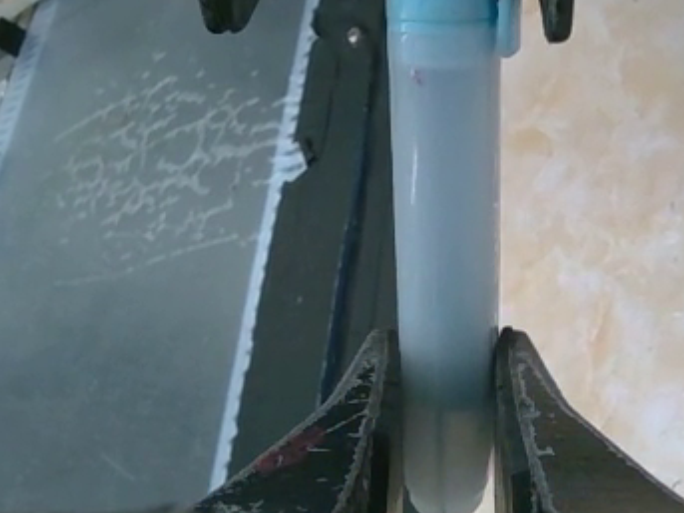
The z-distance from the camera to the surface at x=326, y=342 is 39.4 cm.
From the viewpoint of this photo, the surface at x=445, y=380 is 12.6 cm away.
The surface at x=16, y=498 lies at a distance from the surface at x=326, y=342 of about 23.9 cm.
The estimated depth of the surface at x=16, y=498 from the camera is 52.4 cm.
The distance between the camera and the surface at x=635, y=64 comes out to 33.5 cm.
